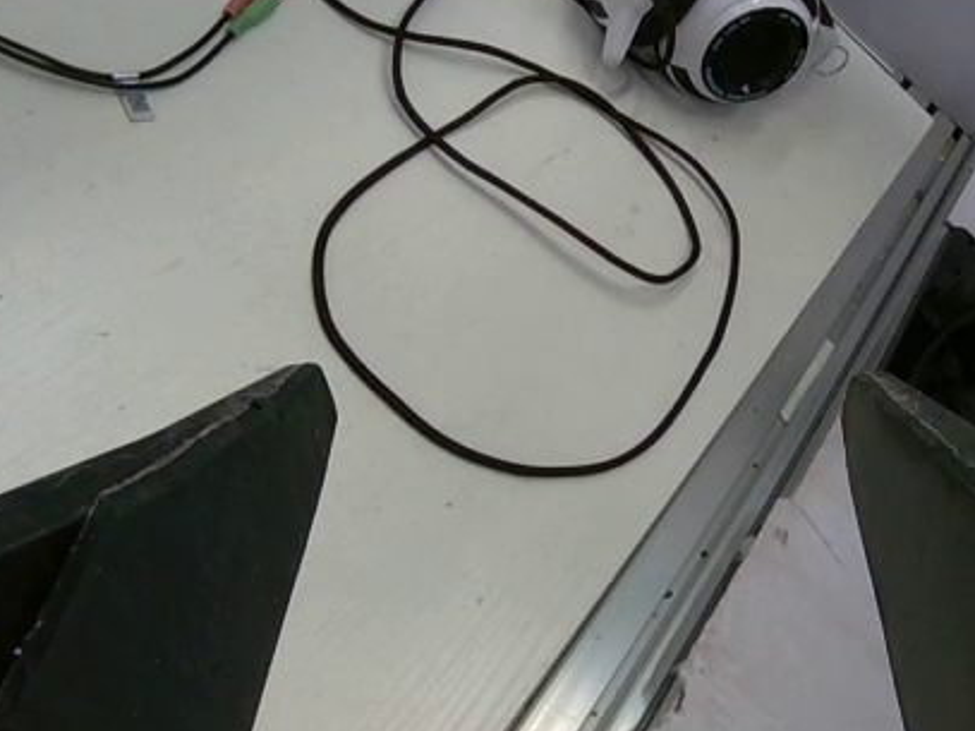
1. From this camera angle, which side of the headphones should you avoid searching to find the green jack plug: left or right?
right
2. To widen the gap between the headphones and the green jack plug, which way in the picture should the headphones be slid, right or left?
right
